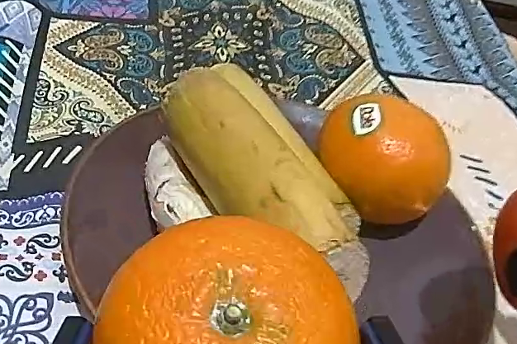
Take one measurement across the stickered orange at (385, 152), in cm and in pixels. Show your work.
Real size ~ 6.4 cm
Edge pixels: (346, 98), (428, 211)
Size in pixels = sqrt((428 - 346)**2 + (211 - 98)**2) = 140 px
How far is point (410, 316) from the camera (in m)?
0.205
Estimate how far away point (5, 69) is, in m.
0.264
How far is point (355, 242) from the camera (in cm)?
16.5
